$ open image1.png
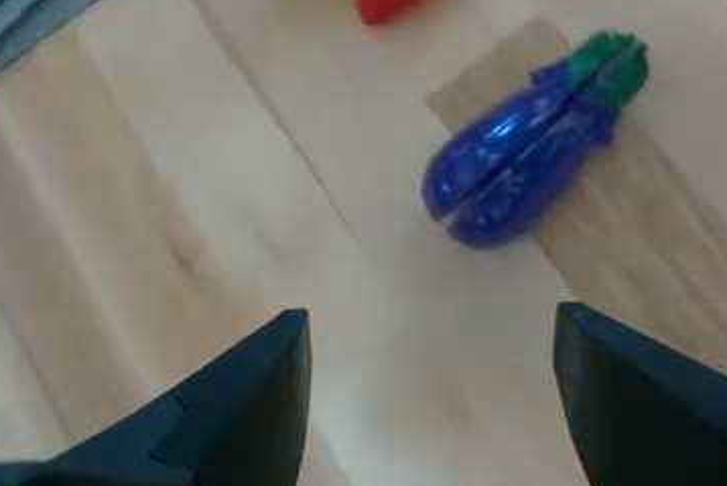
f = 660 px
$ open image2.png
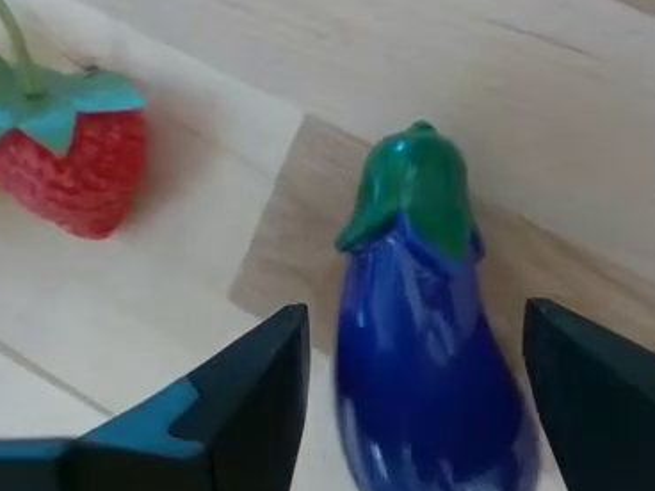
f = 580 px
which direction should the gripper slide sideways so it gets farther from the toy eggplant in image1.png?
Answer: Left.
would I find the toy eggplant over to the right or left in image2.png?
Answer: Right.
